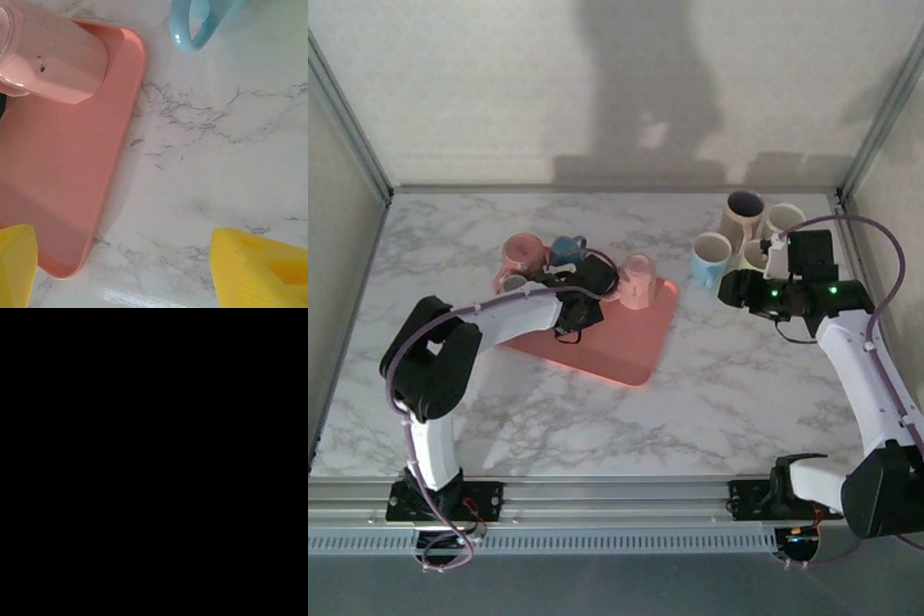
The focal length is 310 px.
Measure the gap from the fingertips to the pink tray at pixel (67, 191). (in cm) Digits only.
25.3
